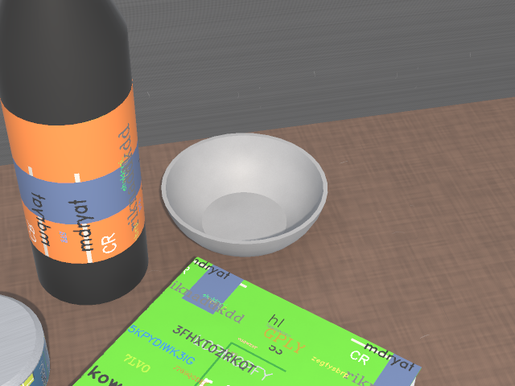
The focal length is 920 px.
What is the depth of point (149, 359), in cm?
54.1
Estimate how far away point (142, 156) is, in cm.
72.1
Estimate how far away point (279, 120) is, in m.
1.028
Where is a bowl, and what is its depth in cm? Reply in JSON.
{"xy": [244, 193], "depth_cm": 68.5}
